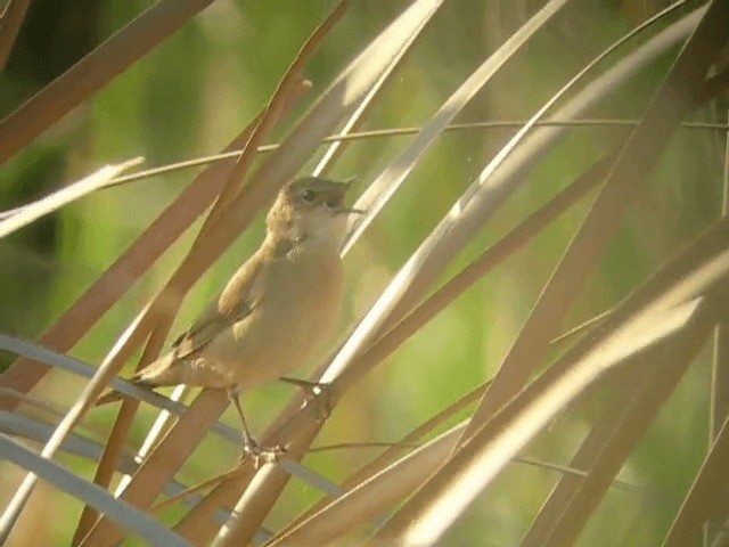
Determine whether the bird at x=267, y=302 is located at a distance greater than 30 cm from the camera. yes
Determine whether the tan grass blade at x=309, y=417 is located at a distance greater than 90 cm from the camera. no
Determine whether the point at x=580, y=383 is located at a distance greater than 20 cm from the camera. yes
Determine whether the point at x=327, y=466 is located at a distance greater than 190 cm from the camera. no
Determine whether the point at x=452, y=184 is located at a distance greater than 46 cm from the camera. yes
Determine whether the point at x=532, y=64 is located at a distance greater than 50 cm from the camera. yes
